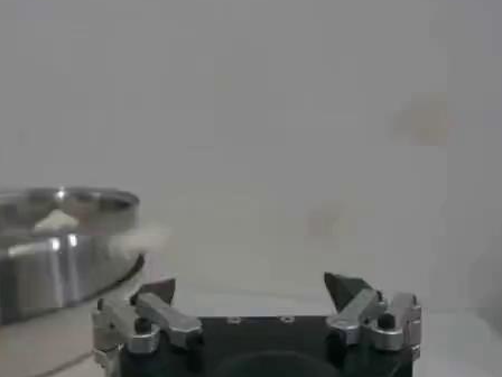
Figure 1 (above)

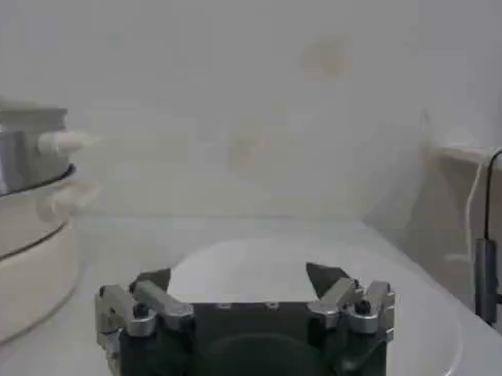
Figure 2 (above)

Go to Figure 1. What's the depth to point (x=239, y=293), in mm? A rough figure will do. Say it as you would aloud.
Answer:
six hundred eighty-three millimetres
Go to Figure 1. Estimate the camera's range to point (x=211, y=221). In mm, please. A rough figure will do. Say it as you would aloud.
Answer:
six hundred eighty-two millimetres
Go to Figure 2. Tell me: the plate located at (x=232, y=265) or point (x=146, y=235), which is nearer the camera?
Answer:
the plate located at (x=232, y=265)
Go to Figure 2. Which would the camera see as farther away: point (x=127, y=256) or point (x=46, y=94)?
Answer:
point (x=46, y=94)
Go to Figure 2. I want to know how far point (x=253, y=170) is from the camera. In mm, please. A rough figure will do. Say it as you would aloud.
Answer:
six hundred seventy-nine millimetres
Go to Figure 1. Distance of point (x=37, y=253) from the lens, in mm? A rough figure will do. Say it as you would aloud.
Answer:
two hundred eighty-six millimetres
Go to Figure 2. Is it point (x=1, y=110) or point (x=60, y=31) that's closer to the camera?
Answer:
point (x=1, y=110)
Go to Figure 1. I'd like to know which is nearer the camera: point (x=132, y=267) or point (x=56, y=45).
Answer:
point (x=132, y=267)
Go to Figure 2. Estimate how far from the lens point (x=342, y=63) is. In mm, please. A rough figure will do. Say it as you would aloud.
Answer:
six hundred forty-five millimetres
